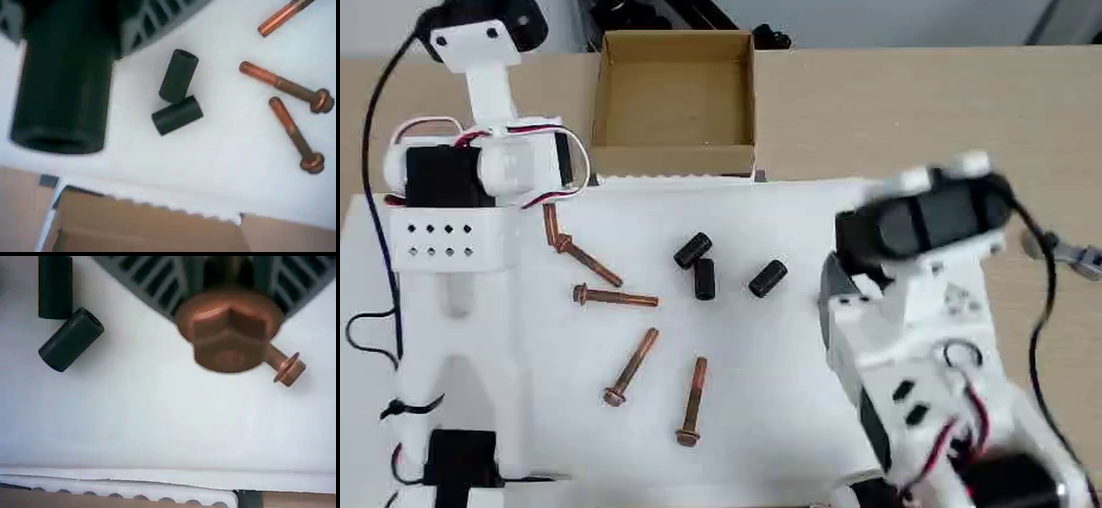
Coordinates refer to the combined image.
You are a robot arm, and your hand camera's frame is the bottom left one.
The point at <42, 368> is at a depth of 258 mm.
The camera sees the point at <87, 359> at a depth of 261 mm.
